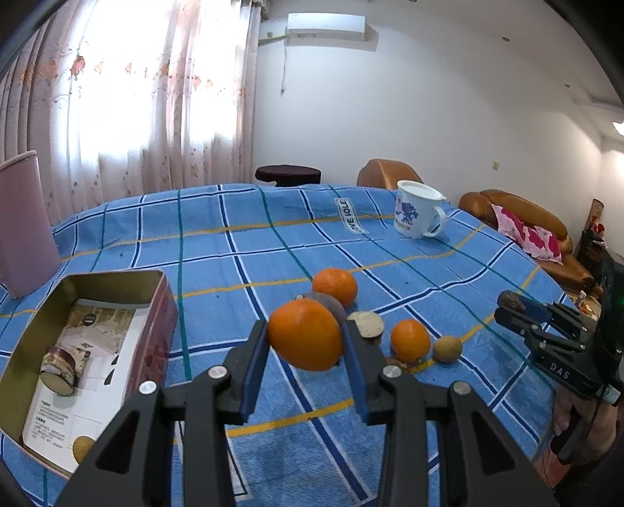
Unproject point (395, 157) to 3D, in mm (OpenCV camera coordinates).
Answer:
(960, -1164, 2227)

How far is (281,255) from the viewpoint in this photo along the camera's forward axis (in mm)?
333

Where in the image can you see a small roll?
[59, 369]

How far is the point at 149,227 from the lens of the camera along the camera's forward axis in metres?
0.343

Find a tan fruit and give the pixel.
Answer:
[84, 449]

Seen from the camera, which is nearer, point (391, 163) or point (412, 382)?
point (412, 382)

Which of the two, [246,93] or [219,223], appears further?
[246,93]

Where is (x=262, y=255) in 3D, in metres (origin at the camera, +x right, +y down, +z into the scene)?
(-0.059, -0.016, 0.328)

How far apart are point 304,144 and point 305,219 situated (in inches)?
87.92

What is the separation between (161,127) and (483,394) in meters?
1.567

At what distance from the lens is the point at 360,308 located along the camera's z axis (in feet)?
0.816

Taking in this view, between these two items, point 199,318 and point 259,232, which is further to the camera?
point 259,232

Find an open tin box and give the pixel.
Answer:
[156, 308]

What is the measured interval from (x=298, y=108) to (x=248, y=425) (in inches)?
104.79

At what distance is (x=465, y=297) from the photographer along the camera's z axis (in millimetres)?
271

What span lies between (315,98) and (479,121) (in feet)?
6.237

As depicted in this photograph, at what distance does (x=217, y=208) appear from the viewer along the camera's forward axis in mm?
389

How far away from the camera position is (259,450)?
0.380ft

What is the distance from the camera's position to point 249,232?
0.383m

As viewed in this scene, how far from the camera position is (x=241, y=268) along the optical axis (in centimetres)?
29.5
